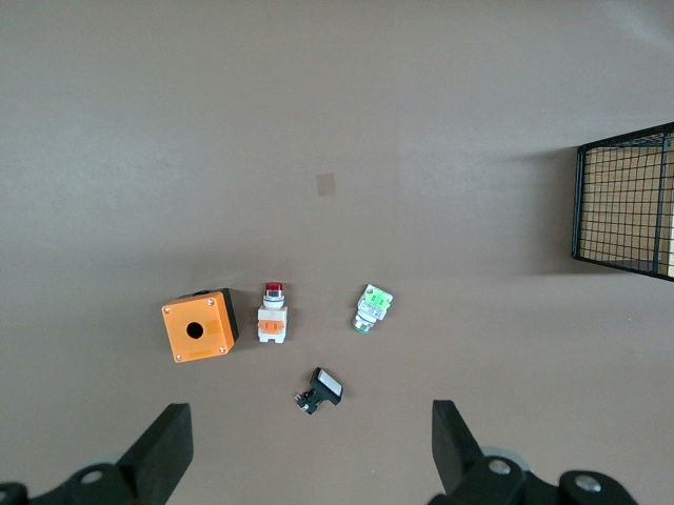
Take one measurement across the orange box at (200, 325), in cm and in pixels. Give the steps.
Actual span ~ 8.6 cm
Opposite edges: (167, 333), (234, 318)
Span in pixels = sqrt((234 - 167)**2 + (333 - 318)**2) = 69 px
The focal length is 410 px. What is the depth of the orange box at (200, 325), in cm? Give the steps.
Depth = focal length * actual span / span in pixels = 410 * 8.6 / 69 = 51.1 cm
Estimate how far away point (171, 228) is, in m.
0.565
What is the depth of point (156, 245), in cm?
56.8
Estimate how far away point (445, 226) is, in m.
0.568
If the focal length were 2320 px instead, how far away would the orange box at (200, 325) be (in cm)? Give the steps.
Depth = focal length * actual span / span in pixels = 2320 * 8.6 / 69 = 289.2 cm
